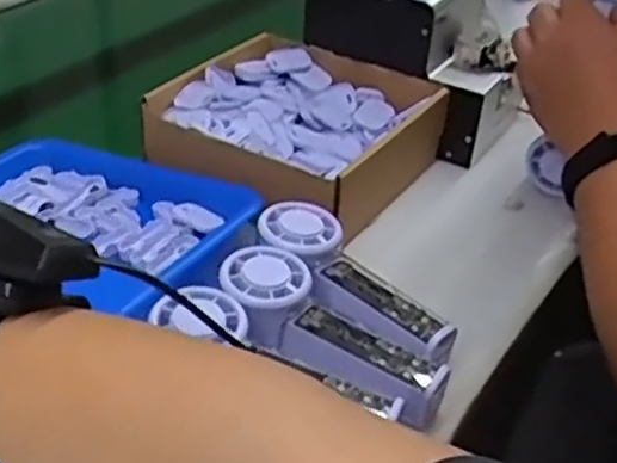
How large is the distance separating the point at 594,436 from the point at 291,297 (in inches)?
13.74

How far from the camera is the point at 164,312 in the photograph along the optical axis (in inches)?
19.07

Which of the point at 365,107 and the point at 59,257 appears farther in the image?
the point at 365,107

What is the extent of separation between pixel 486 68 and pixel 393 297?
0.306 meters

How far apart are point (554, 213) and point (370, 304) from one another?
0.800 feet

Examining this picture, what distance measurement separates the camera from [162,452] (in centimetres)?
28.5

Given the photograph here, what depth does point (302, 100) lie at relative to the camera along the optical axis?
74.7 centimetres

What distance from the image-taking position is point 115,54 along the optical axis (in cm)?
125.4

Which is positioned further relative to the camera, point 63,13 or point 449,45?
point 63,13

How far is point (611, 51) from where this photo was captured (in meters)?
0.598

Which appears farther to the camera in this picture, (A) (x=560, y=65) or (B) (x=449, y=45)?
(B) (x=449, y=45)

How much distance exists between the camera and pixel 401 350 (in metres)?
0.500

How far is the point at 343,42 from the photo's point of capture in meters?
0.768

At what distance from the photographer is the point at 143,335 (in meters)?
0.320

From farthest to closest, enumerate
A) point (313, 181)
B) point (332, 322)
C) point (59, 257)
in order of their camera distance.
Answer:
point (313, 181) > point (332, 322) > point (59, 257)

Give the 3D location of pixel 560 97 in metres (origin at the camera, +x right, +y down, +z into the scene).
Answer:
(0.190, -0.101, 0.629)

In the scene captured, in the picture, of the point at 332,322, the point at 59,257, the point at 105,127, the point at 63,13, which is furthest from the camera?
the point at 105,127

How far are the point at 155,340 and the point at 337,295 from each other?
0.230 metres

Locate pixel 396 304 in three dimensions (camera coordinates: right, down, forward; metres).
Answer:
(0.057, 0.047, 0.532)

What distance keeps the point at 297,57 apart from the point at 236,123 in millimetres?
136

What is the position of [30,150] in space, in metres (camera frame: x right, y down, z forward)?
(-0.242, -0.070, 0.707)

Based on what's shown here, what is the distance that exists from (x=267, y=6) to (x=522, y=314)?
3.166ft

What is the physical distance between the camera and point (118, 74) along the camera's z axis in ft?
4.178
